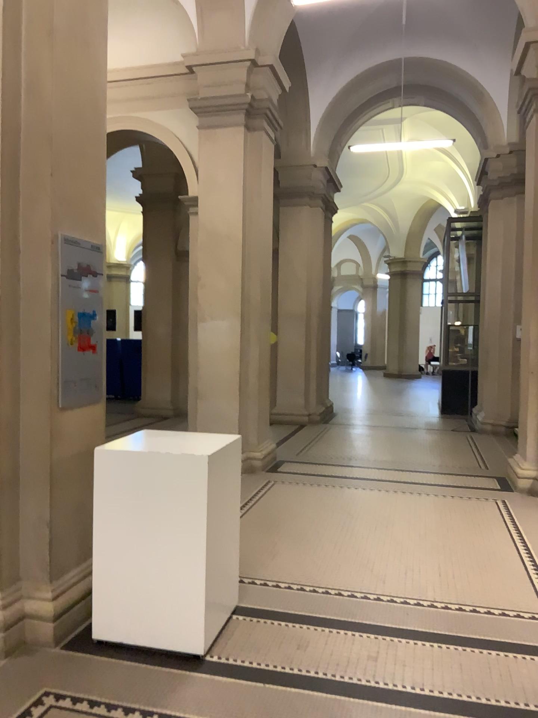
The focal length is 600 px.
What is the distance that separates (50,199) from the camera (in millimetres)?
3027

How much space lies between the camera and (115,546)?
9.83 feet

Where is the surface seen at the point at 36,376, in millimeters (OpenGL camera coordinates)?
(-1189, -127, -3082)

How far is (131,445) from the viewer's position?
9.75 ft

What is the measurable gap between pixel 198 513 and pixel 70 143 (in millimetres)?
2015

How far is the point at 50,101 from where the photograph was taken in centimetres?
303

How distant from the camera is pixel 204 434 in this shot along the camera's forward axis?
3.05 meters

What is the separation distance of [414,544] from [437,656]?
154 cm

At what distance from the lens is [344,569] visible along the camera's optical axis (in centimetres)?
403

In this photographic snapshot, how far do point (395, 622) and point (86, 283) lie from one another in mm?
2499

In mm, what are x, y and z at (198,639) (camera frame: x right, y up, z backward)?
(-334, -1398, -2910)

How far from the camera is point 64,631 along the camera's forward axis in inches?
121

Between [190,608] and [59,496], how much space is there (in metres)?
0.90

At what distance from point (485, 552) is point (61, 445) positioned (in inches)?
121

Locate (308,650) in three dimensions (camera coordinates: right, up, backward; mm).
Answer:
(202, -1495, -2996)

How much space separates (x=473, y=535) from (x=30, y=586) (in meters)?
3.26

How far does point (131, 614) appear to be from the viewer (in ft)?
9.78

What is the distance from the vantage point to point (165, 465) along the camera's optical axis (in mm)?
2908
